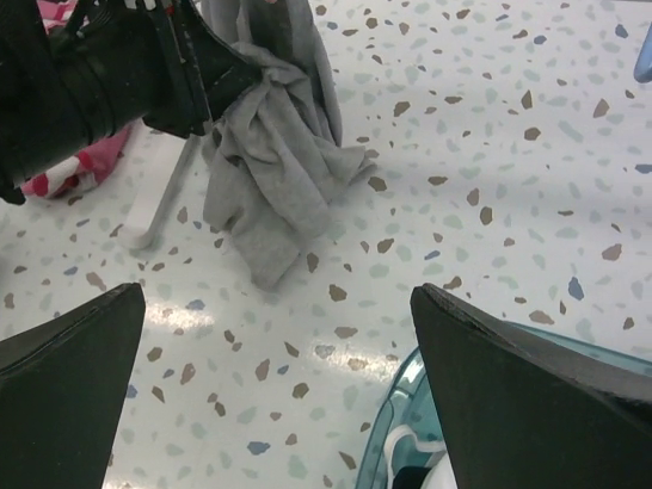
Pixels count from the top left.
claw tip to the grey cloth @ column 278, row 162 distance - 27.2 cm.
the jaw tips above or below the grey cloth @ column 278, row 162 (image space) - Below.
